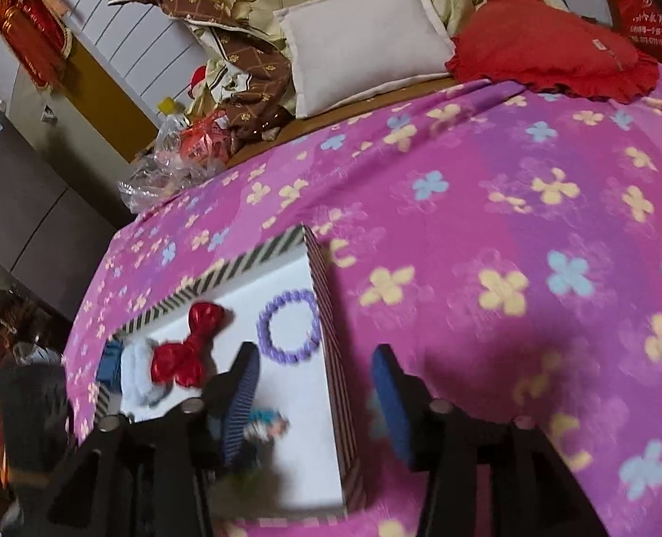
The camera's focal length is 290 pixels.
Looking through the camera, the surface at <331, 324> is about 19.8 cm away.
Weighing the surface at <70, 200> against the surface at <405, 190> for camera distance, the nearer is the surface at <405, 190>.
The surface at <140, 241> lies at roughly 61.5 cm from the camera.
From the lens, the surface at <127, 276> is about 52.8 cm away.
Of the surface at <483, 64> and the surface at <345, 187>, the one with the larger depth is the surface at <483, 64>.
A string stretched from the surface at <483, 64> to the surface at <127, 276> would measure 80.4 cm.
